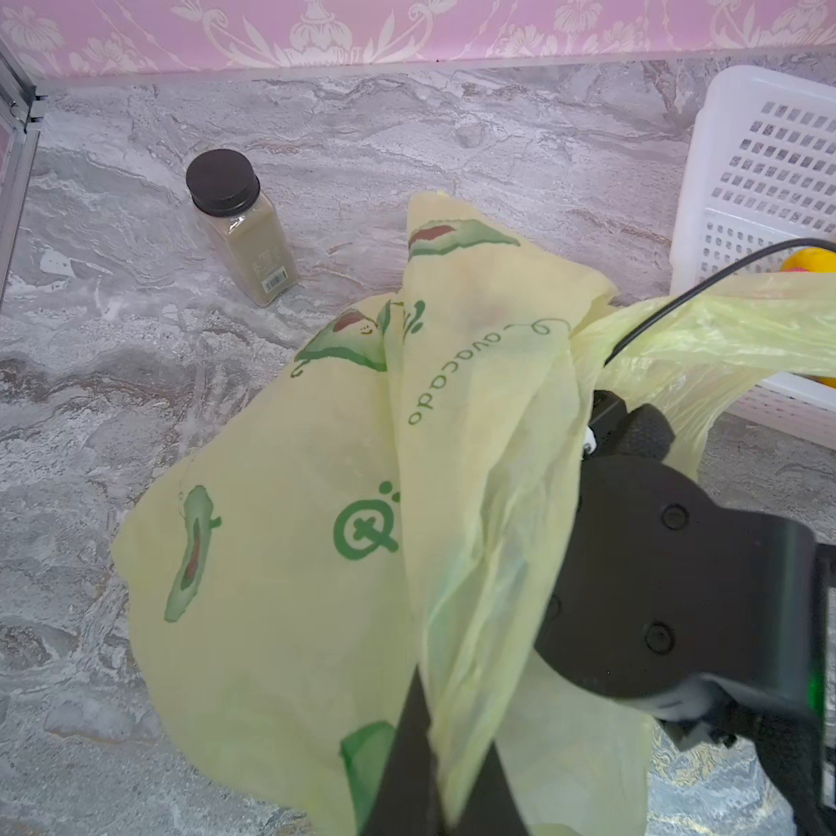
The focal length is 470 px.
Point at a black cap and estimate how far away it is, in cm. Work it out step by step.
Location: (220, 175)
Edge pixels: (210, 150), (234, 214)
Apparent span = √((234 − 210)² + (214 − 150)²) = 68 px
True span ≈ 4.2 cm
Depth = focal length × true span ÷ apparent span = 470 × 4.2 ÷ 68 = 29.0 cm
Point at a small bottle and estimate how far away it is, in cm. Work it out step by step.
Location: (238, 216)
Edge pixels: (214, 239), (274, 208)
Apparent span = √((274 − 214)² + (239 − 208)²) = 68 px
True span ≈ 4.4 cm
Depth = focal length × true span ÷ apparent span = 470 × 4.4 ÷ 68 = 30.4 cm
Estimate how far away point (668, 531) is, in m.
0.116
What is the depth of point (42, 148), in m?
0.438
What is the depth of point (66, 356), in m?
0.366
